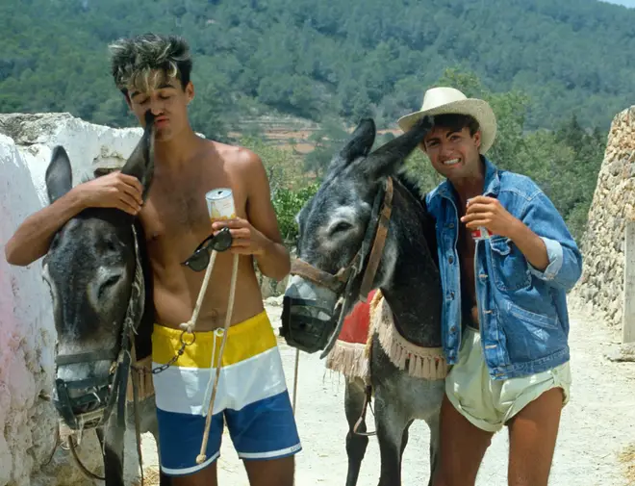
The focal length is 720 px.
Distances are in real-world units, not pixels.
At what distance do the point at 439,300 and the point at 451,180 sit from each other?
1.68ft

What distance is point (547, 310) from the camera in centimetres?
273

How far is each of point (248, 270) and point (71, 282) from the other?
0.66 metres

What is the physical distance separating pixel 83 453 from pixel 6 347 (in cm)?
103

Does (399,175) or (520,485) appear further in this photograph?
(399,175)

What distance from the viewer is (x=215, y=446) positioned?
266cm

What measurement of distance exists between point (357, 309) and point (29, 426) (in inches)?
72.6

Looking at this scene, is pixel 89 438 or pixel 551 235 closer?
pixel 551 235

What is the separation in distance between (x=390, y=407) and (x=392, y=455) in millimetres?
225

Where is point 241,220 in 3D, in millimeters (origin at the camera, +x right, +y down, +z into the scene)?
(-260, -76, 2473)

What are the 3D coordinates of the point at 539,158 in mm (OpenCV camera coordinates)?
(7854, -2999, 25406)

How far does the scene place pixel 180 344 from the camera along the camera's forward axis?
8.55 ft

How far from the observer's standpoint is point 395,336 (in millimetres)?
3129

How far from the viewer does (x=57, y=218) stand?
2408 millimetres

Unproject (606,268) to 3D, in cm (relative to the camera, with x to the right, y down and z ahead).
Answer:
(427, 37, 1059)

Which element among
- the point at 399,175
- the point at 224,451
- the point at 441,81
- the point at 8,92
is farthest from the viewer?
the point at 8,92

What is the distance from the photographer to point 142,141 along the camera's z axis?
247 cm

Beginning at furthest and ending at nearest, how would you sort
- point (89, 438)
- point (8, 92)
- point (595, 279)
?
1. point (8, 92)
2. point (595, 279)
3. point (89, 438)

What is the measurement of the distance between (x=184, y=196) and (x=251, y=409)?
82cm

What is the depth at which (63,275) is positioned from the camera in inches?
92.5

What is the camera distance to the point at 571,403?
7352 mm

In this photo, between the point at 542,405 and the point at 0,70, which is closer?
the point at 542,405

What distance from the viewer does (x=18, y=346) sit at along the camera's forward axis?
12.0ft
